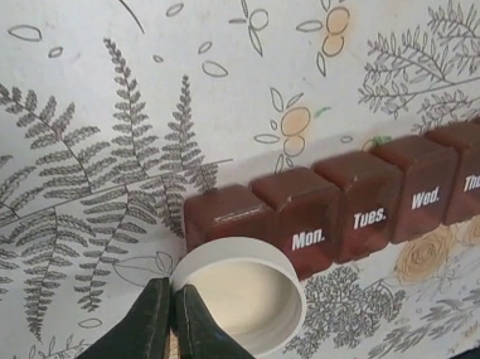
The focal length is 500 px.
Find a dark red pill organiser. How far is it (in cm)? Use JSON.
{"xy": [326, 214], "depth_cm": 18.2}
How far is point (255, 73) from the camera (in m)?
0.167
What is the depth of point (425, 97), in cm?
20.3
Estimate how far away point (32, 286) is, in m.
0.175
